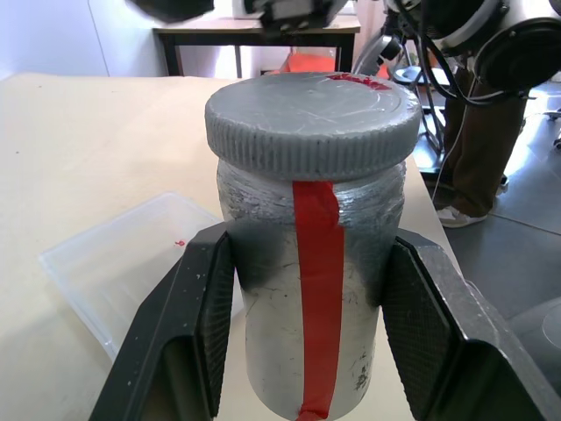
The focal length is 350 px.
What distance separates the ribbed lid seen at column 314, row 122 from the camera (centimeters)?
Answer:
6.5 centimeters
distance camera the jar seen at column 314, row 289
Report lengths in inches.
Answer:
3.0 inches
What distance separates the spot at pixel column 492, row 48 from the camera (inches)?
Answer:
10.6 inches
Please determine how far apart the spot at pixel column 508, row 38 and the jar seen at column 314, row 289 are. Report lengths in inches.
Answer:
11.4 inches
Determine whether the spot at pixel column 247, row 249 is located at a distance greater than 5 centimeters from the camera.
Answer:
Yes
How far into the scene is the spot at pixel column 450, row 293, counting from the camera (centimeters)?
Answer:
6.4 centimeters
